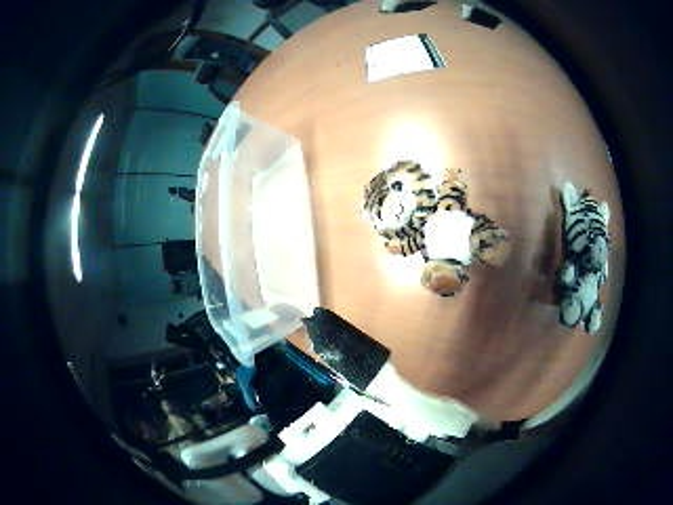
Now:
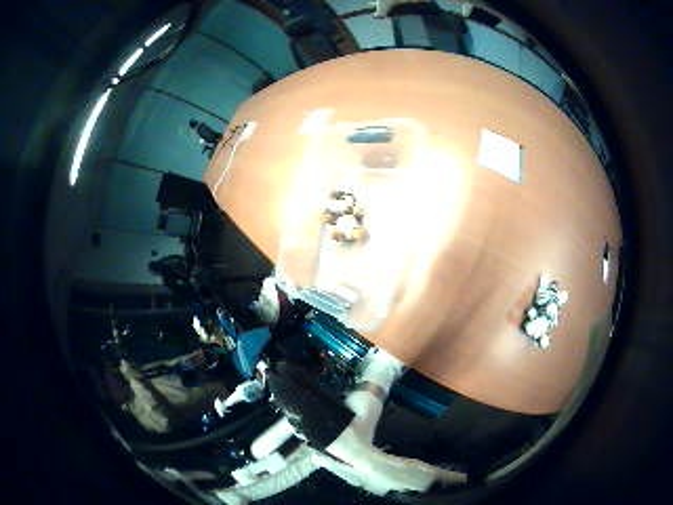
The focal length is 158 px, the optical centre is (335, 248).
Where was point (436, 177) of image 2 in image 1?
[322, 135]
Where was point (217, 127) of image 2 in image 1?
[190, 184]
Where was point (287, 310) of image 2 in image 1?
hidden
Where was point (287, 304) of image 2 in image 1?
hidden
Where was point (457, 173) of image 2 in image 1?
[344, 113]
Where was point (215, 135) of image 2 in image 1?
[193, 193]
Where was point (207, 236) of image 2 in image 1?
hidden
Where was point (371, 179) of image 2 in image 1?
[268, 181]
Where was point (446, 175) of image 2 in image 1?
[332, 124]
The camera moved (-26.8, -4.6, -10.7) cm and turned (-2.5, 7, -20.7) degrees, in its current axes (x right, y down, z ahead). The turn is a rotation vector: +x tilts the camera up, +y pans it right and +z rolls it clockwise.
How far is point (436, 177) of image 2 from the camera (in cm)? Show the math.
Match in image 1: (322, 135)
Lens distortion: too large to triangulate
Estimated depth ≈ 38.9 cm
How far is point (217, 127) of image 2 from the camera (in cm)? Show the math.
Match in image 1: (190, 184)
Lens distortion: too large to triangulate
Estimated depth ≈ 276.7 cm
